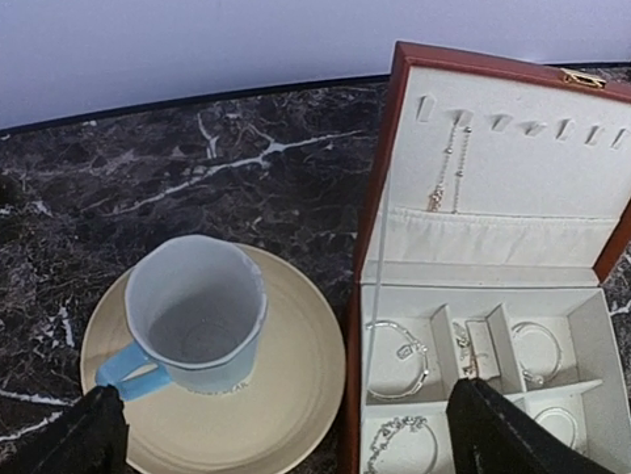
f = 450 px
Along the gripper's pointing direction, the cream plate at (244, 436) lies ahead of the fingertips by 124 mm.
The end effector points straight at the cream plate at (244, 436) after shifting 28 mm left and 206 mm down.
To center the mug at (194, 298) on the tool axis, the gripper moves 62 mm left and 116 mm down.
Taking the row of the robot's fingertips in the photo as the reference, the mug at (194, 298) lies above it.
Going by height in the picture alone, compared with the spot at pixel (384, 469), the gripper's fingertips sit higher.
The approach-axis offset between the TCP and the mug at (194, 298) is 177 mm.
